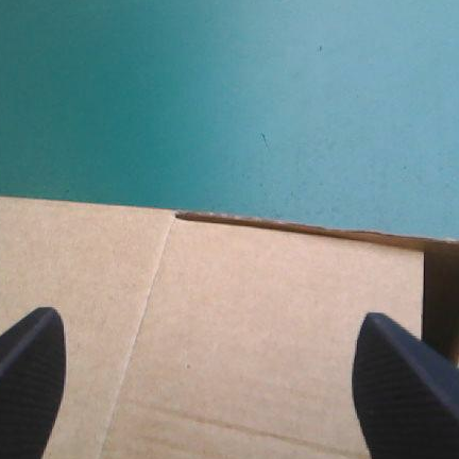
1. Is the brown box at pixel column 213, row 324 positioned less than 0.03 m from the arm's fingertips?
No.
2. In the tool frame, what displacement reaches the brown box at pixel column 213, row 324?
Right 0.002 m, then down 0.023 m, then forward 0.045 m.
